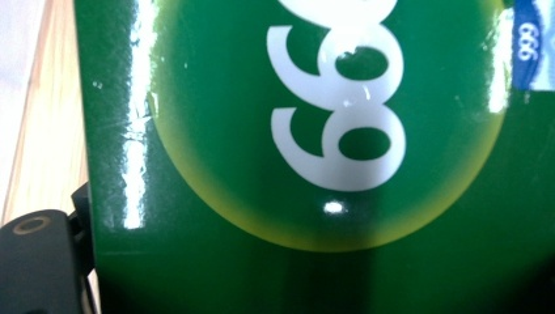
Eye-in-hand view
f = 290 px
- pixel (38, 106) camera range: 111 mm
- pixel (56, 75) range from camera: 111 mm
- distance camera to pixel (32, 183): 113 mm
- pixel (55, 166) depth (from camera): 113 mm
- camera-to-pixel (51, 199) distance: 113 mm
- 3D distance between pixel (54, 42) and pixel (43, 203): 64 mm
- pixel (43, 203) camera range: 113 mm
- distance camera to pixel (54, 42): 111 mm
